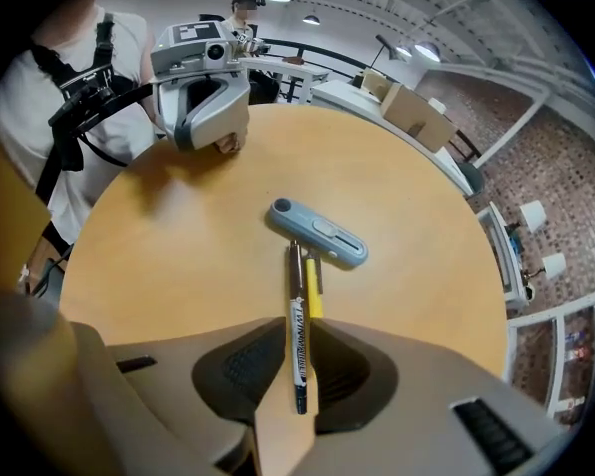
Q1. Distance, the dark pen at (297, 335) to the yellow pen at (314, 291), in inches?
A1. approx 1.5 inches

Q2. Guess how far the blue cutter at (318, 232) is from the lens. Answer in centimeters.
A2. It's roughly 14.0 centimeters from the lens.

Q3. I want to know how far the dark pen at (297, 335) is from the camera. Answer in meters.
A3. Estimated at 0.108 meters.

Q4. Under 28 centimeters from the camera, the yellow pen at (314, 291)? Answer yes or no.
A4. yes

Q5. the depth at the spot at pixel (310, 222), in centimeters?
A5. The spot at pixel (310, 222) sits about 14.3 centimeters away.

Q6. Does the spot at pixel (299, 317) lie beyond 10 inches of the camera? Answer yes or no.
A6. no

